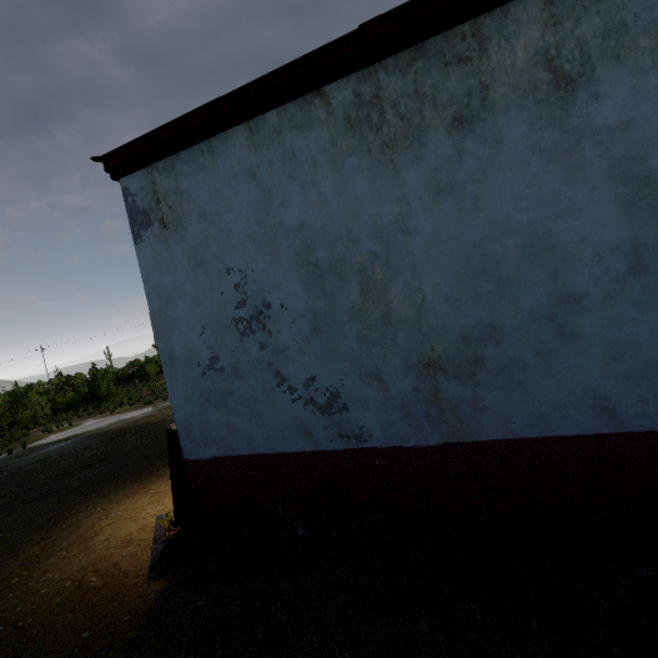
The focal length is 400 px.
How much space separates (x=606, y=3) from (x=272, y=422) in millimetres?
4163

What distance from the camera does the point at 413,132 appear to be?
315 cm

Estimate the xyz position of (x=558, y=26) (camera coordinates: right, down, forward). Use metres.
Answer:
(1.58, -2.07, 2.69)

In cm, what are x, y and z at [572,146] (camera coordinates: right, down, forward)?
(171, -128, 273)

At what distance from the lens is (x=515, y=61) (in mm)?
2817

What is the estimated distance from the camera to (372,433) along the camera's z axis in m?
3.61

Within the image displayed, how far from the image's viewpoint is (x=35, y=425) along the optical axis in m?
25.0

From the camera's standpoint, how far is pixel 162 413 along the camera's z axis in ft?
53.5

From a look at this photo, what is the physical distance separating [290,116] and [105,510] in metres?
6.01

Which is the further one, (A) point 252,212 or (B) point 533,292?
(A) point 252,212

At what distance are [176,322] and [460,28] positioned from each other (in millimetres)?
3685

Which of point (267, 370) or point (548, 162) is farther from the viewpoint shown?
point (267, 370)

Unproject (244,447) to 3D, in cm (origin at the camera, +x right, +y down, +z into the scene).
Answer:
(-88, 124, 421)

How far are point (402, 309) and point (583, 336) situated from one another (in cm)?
136

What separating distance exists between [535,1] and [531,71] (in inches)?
17.7

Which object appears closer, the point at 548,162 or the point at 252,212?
the point at 548,162

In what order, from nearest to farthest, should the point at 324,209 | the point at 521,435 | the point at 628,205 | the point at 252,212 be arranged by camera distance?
the point at 628,205
the point at 521,435
the point at 324,209
the point at 252,212

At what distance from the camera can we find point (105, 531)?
208 inches

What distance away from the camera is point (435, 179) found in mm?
3130

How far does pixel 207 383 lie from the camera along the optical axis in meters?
4.31

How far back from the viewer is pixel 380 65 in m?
3.20

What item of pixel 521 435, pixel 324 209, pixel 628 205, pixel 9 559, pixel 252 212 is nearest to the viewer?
pixel 628 205

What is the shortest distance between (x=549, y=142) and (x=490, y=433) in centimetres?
223
